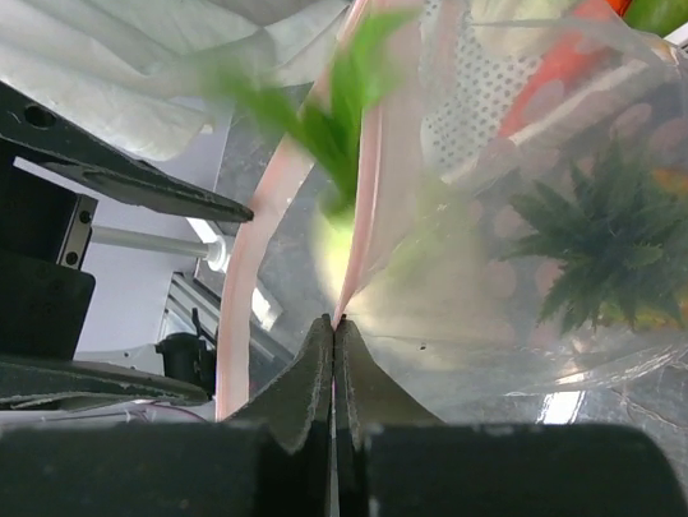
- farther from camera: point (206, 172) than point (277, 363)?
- yes
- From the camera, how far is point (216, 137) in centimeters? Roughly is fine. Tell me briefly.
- Its depth is about 86 cm.
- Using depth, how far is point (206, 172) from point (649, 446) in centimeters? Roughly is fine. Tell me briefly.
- Roughly 91 cm in a straight line.
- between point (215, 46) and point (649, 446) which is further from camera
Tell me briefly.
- It's point (215, 46).
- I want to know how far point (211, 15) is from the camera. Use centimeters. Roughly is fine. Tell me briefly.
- It's 46 cm away.
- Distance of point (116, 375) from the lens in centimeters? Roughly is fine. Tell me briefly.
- Estimated at 17 cm.
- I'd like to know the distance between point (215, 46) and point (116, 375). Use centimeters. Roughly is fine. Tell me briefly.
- Approximately 38 cm.
